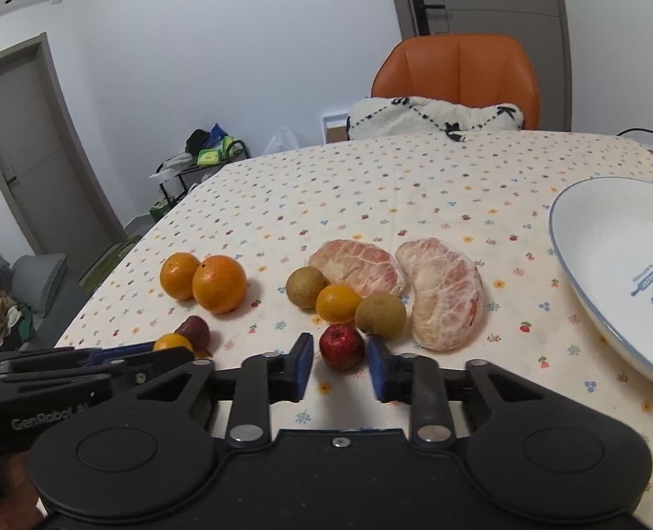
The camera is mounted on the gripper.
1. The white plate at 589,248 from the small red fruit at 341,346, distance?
Around 7.0 inches.
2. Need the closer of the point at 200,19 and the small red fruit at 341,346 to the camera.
The small red fruit at 341,346.
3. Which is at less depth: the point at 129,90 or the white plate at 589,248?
The white plate at 589,248.
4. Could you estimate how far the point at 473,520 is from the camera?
Around 1.3 inches.
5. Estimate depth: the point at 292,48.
Around 54.1 inches.
